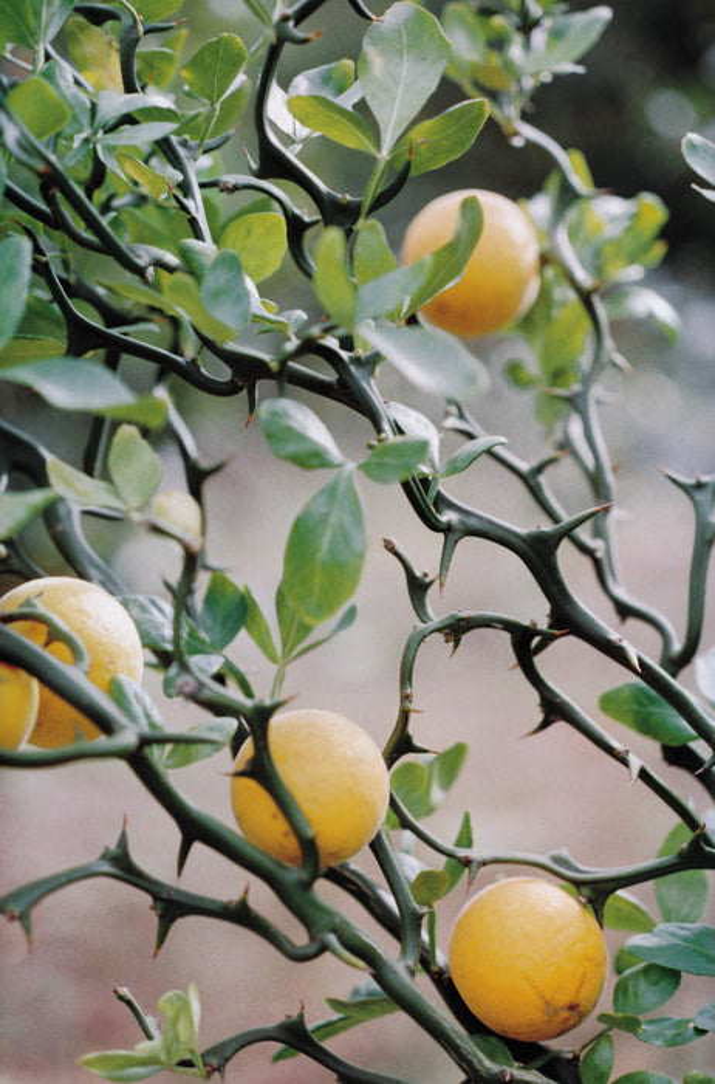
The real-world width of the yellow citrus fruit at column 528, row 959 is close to 4.4 cm.
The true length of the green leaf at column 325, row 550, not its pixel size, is 3.5 cm.
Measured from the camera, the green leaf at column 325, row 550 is 32.5 cm away.
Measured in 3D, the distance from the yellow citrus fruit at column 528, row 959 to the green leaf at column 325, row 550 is 16.0 cm.
